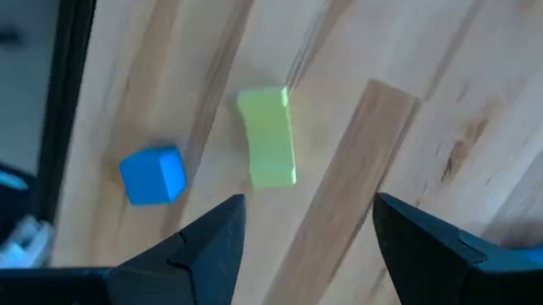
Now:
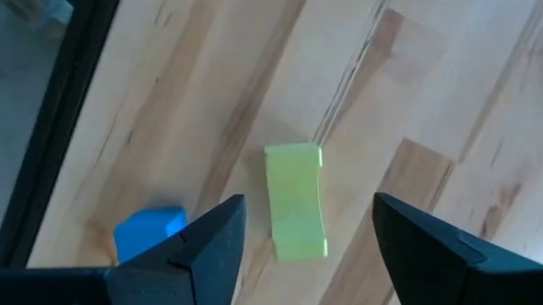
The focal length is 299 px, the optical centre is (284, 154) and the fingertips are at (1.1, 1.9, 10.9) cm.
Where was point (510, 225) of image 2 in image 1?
[476, 159]
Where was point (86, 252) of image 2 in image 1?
[104, 184]
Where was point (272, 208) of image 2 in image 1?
[250, 146]
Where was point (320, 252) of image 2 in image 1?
[289, 179]
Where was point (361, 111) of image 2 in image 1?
[330, 53]
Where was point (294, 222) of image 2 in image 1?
[268, 156]
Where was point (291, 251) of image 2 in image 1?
[265, 179]
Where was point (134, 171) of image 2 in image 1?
[134, 115]
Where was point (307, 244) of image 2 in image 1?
[278, 174]
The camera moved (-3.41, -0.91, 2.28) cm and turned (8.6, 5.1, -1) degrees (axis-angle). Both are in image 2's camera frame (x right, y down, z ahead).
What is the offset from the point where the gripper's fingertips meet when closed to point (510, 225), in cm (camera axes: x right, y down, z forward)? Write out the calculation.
In image 1: (476, 159)
Lens distortion: small
With the camera's turn undone = (476, 159) rotated by (-8.6, -5.1, 1) degrees = (442, 206)
Disparity in x = 442 - 510 = -68 px
Pixels from centre = 442 - 284 = 158 px
Depth = (focal length * move right - pixels from centre * move ahead) / disparity = (299 * (-3.41) - 158 * 2.28) / (-68) = (-1019.59 - 360.24) / (-68) = -1379.83 / (-68) = 20.3 cm
Right of the camera ≈ 15.6 cm
Down from the camera ≈ 4.8 cm
From the fingertips = (right, down, depth) - fingertips = (15.6, 4.8, 20.3) - (1.1, 1.9, 10.9) = (14.5, 2.9, 9.4) cm
Between the fingers? no
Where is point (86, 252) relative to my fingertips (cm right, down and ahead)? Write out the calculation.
In image 1: (104, 184)
Lens distortion: small
With the camera's turn undone = (104, 184) rotated by (-8.6, -5.1, 1) degrees = (59, 230)
Disparity in x = 59 - 86 = -27 px
Pixels from centre = 59 - 284 = -225 px
Depth = (focal length * move right - pixels from centre * move ahead) / disparity = (299 * (-3.41) - (-225) * 2.28) / (-27) = (-1019.59 - (-513)) / (-27) = -506.59 / (-27) = 18.8 cm
Right of the camera ≈ -12.6 cm
Down from the camera ≈ 6.2 cm
From the fingertips = (right, down, depth) - fingertips = (-12.6, 6.2, 18.8) - (1.1, 1.9, 10.9) = (-13.7, 4.3, 7.9) cm
Between the fingers? no
